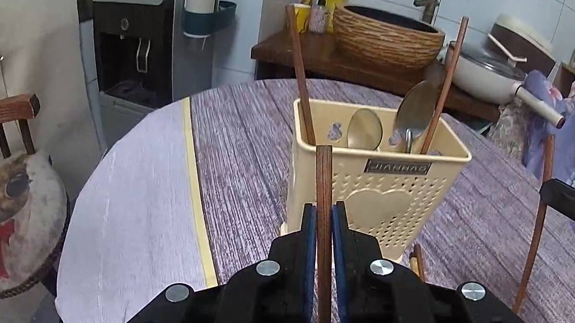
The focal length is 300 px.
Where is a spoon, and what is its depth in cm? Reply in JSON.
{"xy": [364, 130], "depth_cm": 26.6}
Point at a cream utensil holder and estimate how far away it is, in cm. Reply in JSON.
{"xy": [390, 191], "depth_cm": 22.3}
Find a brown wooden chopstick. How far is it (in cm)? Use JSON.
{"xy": [545, 172], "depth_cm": 17.3}
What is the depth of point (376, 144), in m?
0.268
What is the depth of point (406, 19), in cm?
105.9
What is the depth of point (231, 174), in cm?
37.1
